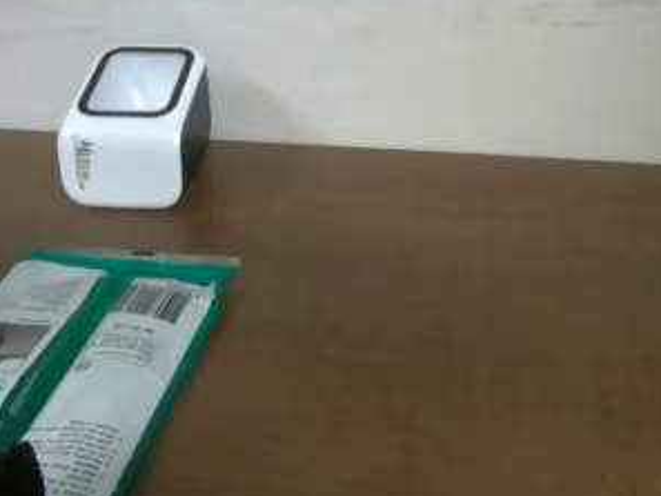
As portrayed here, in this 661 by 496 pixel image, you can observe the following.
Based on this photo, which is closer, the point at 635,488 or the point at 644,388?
the point at 635,488

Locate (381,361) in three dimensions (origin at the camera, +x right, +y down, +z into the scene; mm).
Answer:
(28, 60, 382)

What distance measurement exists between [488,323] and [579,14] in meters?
0.28

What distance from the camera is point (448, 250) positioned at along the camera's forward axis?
1.568 ft

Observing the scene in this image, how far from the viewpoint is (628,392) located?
0.35 meters

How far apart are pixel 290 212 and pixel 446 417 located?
23.1 cm

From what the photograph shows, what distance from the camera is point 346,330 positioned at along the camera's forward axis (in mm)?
407

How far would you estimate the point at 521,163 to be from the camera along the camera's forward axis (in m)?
0.60

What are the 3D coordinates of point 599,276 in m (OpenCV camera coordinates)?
(0.170, 0.018, 0.446)

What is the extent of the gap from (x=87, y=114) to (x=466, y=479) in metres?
0.38

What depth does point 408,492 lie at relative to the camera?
0.31 metres

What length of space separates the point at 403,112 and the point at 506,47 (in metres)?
0.10

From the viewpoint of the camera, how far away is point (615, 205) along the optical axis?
1.721 feet

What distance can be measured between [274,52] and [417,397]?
0.35 m

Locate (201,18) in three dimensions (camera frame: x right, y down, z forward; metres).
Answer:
(-0.106, -0.190, 0.602)

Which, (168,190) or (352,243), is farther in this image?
(168,190)

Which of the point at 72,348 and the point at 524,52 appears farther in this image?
the point at 524,52

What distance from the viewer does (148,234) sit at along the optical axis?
1.662 ft

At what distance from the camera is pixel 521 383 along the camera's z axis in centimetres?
36.3

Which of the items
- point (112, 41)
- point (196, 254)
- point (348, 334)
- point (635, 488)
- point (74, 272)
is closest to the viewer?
point (635, 488)

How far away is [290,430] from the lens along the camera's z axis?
1.121 feet

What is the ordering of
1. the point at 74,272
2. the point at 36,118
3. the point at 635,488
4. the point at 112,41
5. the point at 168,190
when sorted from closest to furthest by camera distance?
1. the point at 635,488
2. the point at 74,272
3. the point at 168,190
4. the point at 112,41
5. the point at 36,118

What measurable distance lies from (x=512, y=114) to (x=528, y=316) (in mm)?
237
